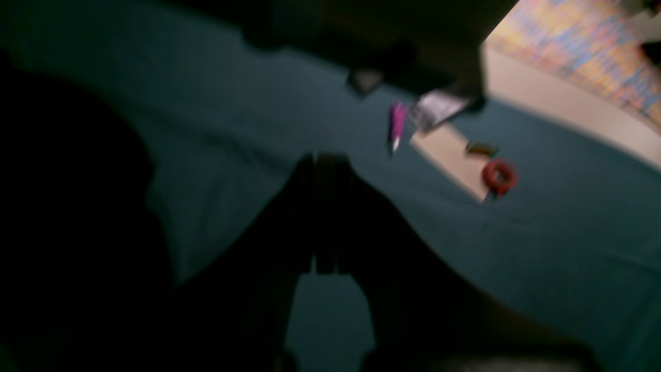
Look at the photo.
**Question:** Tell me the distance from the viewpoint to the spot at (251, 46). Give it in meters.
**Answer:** 0.400 m

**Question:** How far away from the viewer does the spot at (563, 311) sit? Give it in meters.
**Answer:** 0.376 m

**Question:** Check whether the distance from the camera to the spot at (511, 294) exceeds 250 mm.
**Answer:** yes

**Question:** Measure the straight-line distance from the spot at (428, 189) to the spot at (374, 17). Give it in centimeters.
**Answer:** 32.7 cm

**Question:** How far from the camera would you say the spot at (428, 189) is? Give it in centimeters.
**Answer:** 38.9 cm

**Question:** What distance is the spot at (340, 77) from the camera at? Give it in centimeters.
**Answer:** 42.5 cm

